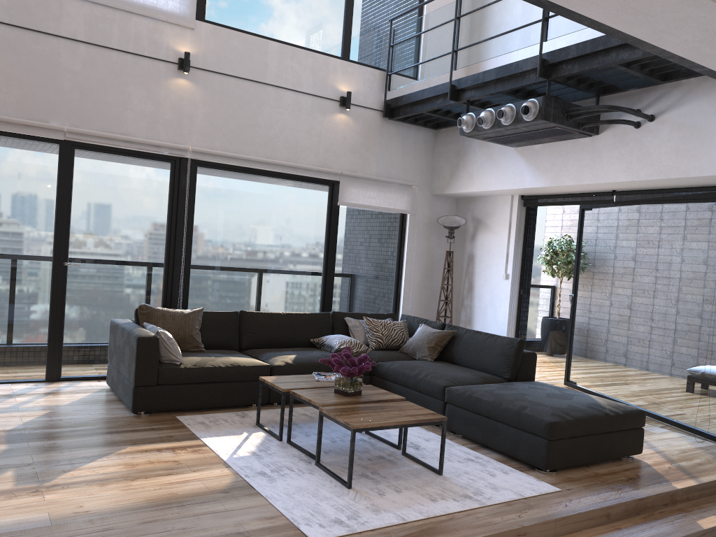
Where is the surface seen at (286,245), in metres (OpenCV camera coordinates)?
(-0.74, -0.34, 6.40)

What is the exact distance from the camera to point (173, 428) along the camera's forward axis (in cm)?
423

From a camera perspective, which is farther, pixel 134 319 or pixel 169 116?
pixel 169 116

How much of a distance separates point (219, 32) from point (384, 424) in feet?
13.6

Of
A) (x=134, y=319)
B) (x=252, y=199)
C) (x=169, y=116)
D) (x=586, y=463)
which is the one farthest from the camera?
(x=252, y=199)

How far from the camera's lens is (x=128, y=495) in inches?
121

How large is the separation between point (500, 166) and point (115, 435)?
4381 millimetres

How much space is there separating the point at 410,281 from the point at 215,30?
336 centimetres

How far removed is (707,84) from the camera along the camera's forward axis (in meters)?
4.58

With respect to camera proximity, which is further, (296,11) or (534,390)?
(296,11)

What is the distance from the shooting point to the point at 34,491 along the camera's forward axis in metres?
3.03

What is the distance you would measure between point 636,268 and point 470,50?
2.64m

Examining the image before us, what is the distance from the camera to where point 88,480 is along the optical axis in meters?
3.22

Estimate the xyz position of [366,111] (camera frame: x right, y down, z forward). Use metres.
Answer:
(0.09, -1.80, 6.70)

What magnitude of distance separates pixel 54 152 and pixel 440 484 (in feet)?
13.4

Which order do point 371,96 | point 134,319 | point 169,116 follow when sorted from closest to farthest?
point 134,319 < point 169,116 < point 371,96

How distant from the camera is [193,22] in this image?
5.64 metres

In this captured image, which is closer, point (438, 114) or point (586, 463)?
point (586, 463)

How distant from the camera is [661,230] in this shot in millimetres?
5791

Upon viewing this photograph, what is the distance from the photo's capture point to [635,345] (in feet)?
19.7

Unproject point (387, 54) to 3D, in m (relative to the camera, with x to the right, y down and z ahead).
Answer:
(0.32, -2.42, 6.73)

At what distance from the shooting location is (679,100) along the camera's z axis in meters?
4.76

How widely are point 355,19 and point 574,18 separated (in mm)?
3685
